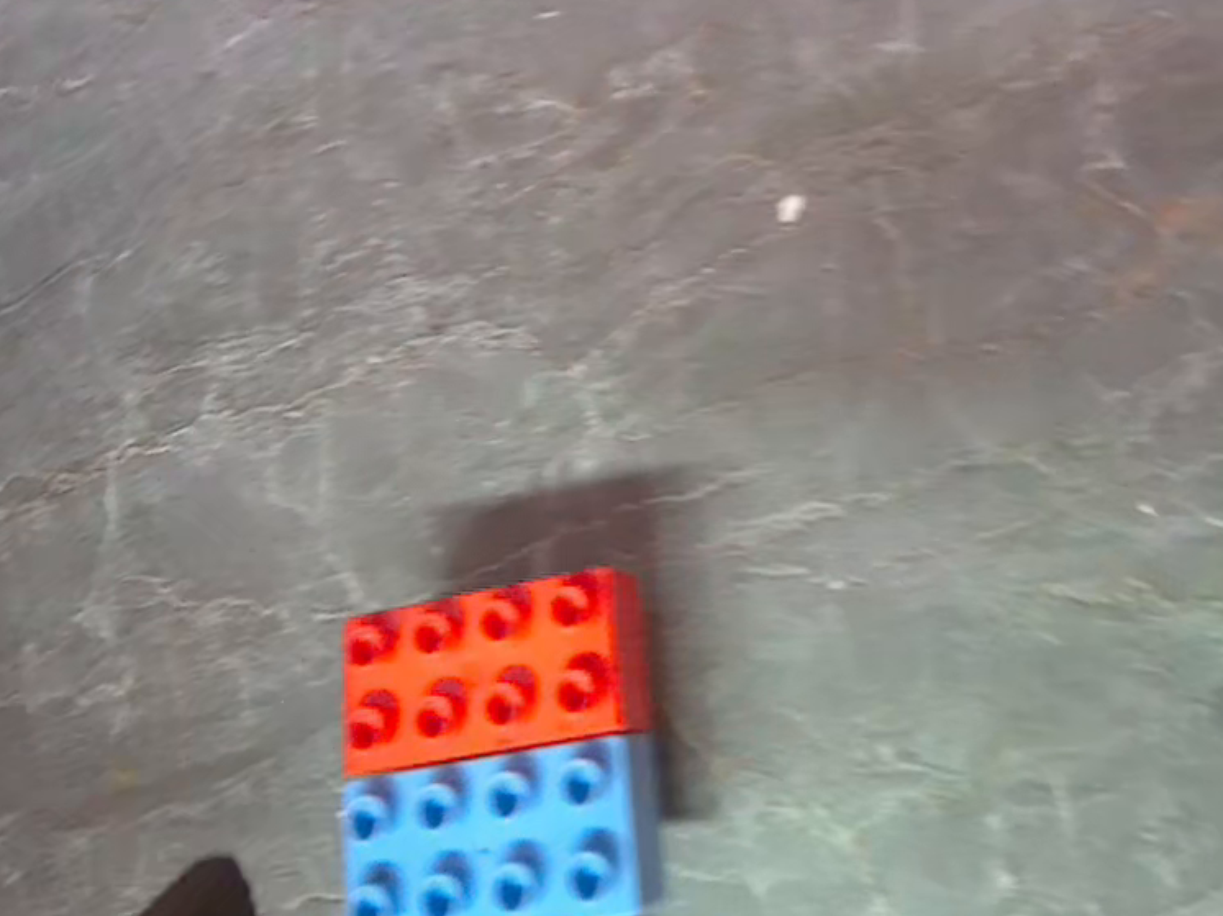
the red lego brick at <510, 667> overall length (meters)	0.067
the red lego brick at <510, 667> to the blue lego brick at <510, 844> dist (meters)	0.032
